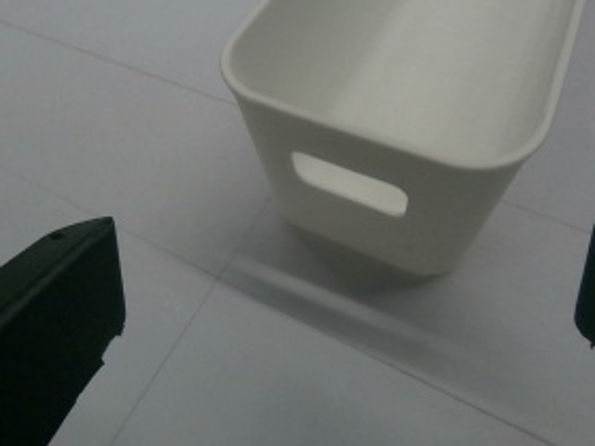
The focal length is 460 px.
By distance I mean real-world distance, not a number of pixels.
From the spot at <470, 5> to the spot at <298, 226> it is 18.2 cm.
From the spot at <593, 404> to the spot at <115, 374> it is 19.2 cm.
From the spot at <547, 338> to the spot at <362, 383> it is 7.8 cm.
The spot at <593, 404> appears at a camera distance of 17.5 cm.
